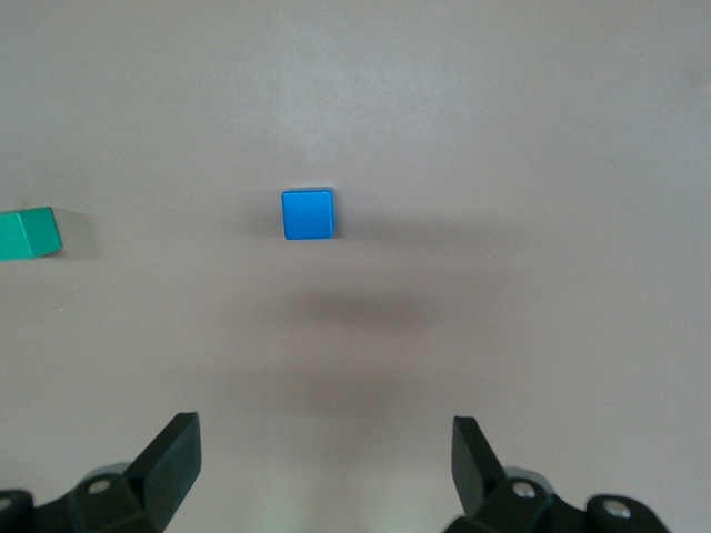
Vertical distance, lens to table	49cm
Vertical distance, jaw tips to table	35cm
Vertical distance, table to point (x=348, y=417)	0cm
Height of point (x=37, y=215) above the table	2cm
